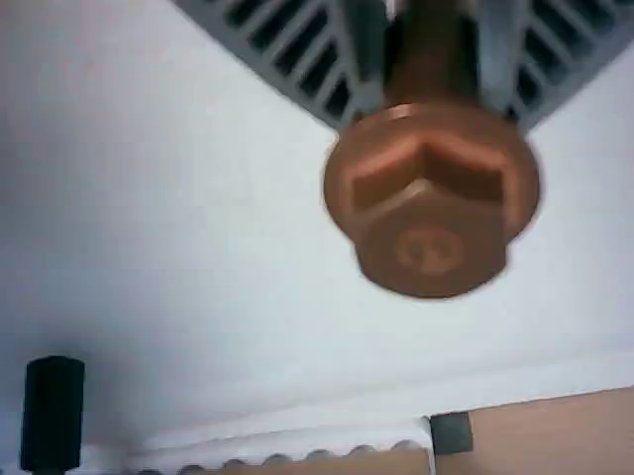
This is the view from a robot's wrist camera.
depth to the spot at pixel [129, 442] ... 10 inches
